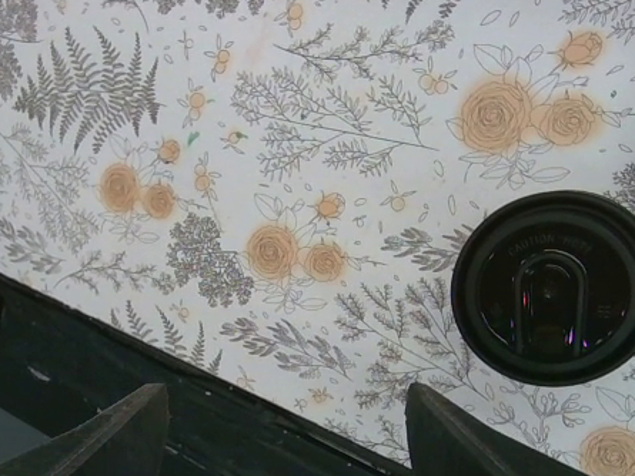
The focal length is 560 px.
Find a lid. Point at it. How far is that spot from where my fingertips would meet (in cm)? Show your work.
Where the fingertips would meet: pixel (284, 396), depth ≈ 14.9 cm
Lid: pixel (557, 282), depth ≈ 24.2 cm
Ahead = object depth − fingertip depth = 24.2 − 14.9 = 9.3 cm
Right of the fingertips ≈ 11.7 cm
Down from the fingertips ≈ -3.7 cm
Total distance = √(ahead² + right² + down²) = √(9.3² + 11.7² + (-3.7)²) = 15.4 cm
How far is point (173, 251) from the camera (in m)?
0.445
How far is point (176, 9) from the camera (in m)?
0.415
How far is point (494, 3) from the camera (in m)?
0.330
